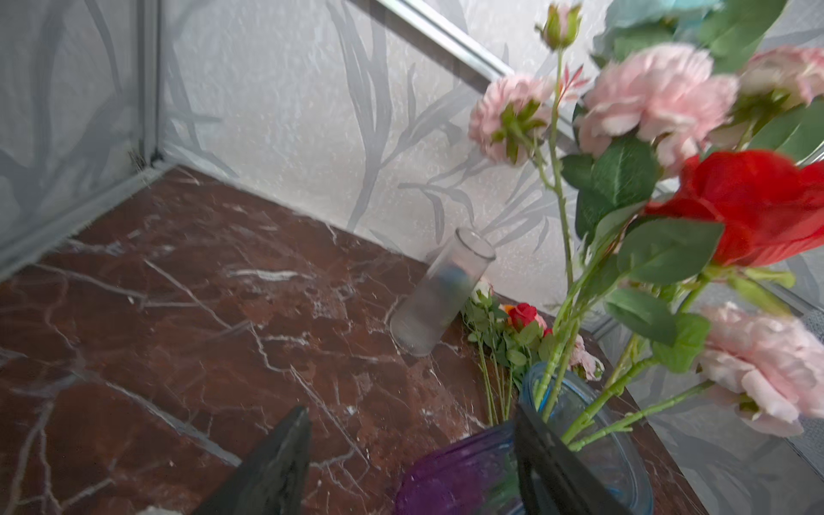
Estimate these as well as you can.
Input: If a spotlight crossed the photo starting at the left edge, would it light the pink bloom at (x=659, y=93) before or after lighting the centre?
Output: after
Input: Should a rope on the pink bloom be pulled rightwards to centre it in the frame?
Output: no
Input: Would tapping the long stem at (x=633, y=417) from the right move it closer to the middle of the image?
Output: yes
